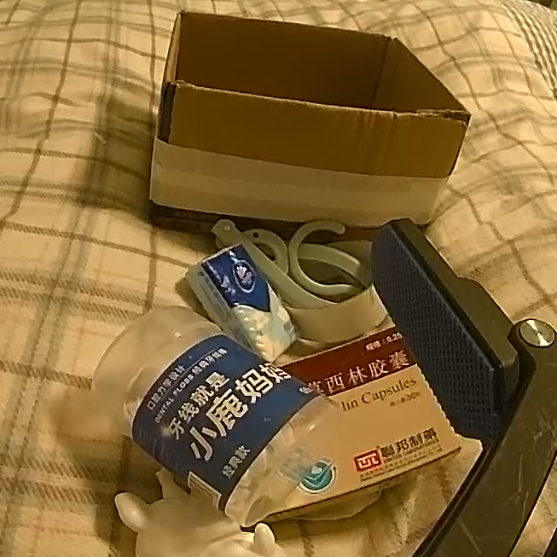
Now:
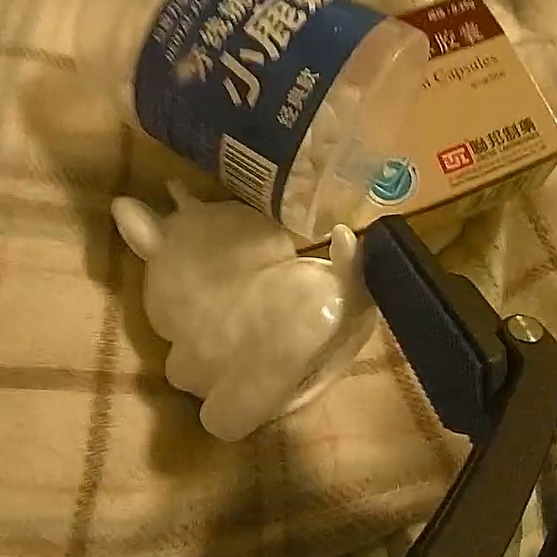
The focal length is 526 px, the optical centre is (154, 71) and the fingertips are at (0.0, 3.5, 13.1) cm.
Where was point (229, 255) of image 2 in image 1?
[191, 533]
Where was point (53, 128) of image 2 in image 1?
[74, 435]
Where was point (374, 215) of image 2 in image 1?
[301, 500]
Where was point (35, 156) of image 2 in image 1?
[61, 456]
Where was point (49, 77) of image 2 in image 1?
[71, 395]
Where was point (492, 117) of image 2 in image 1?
[402, 429]
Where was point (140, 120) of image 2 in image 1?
[136, 439]
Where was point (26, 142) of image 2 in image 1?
[55, 446]
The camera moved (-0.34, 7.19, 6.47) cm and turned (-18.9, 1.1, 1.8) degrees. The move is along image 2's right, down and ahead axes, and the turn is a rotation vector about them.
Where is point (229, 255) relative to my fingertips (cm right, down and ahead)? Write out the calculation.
Same point in image 1: (191, 533)
Lens distortion: too large to triangulate
Depth by eye ≈ 11.7 cm
Right of the camera ≈ 1.8 cm
Down from the camera ≈ 4.3 cm
Offset = (right, down, depth) − fingertips = (1.8, 4.3, 11.7) − (0.0, 3.5, 13.1) = (1.8, 0.8, -1.4) cm
Between the fingers? yes
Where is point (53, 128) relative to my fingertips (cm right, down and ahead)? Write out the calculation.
Same point in image 1: (74, 435)
Lens distortion: too large to triangulate
Depth by eye ≈ 15.9 cm
Right of the camera = (x − centre x) × depth ÷ focal length = (53 − 154) × 15.9 ÷ 526 = -3.1 cm
Down from the camera = (y − centre y) × depth ÷ focal length = (128 − 71) × 15.9 ÷ 526 = 1.7 cm
Offset = (right, down, depth) − fingertips = (-3.1, 1.7, 15.9) − (0.0, 3.5, 13.1) = (-3.1, -1.8, 2.8) cm
Between the fingers? no
